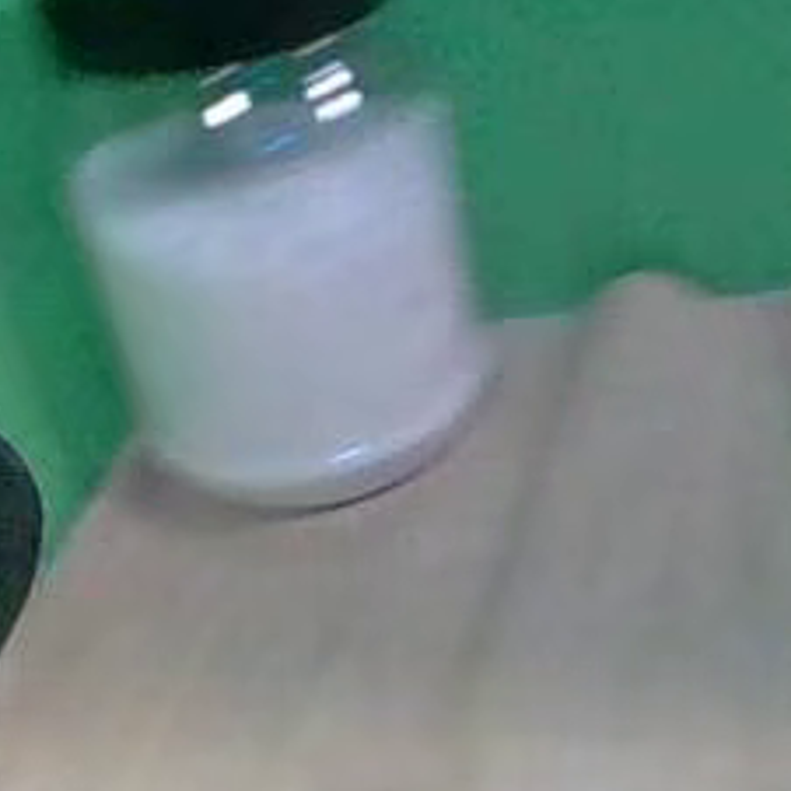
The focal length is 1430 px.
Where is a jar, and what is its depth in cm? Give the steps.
Position in the image: (260, 155)
Endpoints: (80, 237), (453, 157)
Apparent size = √((453 − 80)² + (237 − 157)²) = 381 px
Actual size ≈ 10.9 cm
Depth = focal length × actual size ÷ apparent size = 1430 × 10.9 ÷ 381 = 40.9 cm
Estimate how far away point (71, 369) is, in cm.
43.0
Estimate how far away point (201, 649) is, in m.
0.37
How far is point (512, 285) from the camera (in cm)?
47.9
